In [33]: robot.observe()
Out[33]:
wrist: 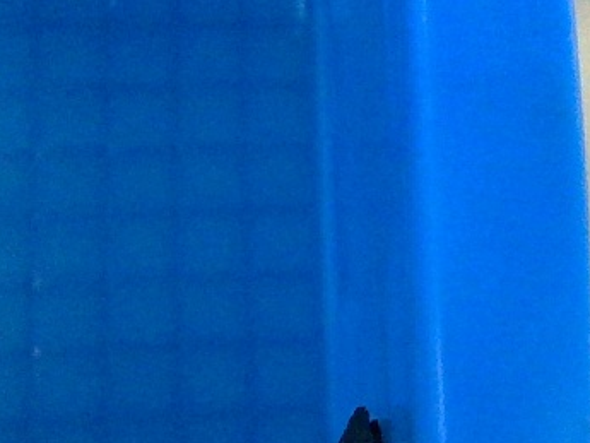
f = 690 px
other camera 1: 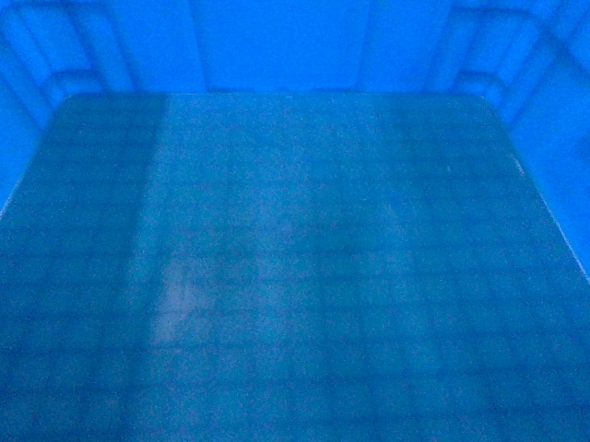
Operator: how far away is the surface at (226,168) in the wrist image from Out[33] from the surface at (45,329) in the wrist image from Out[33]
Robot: 76 mm.
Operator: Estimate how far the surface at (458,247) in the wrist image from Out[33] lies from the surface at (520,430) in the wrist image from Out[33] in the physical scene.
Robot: 18 mm.
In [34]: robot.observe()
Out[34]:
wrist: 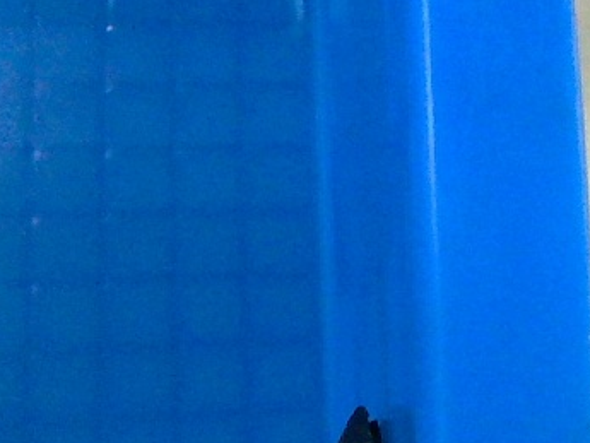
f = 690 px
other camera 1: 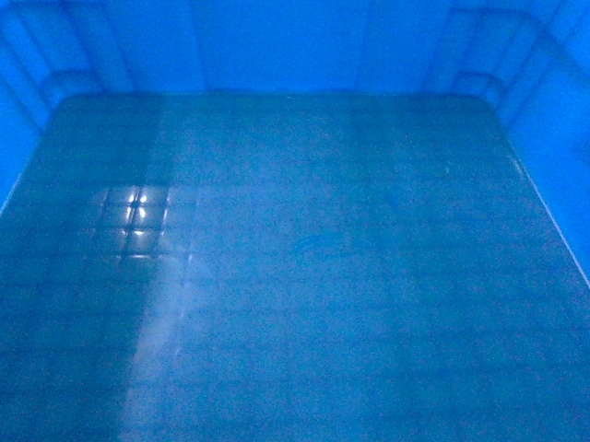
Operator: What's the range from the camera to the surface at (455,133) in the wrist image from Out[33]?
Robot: 65 mm.
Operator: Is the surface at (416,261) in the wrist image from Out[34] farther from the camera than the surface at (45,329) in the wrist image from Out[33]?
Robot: No.
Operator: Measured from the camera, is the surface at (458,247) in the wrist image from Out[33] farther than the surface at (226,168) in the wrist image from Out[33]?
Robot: No.
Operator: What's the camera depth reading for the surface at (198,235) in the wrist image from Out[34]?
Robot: 228 mm.
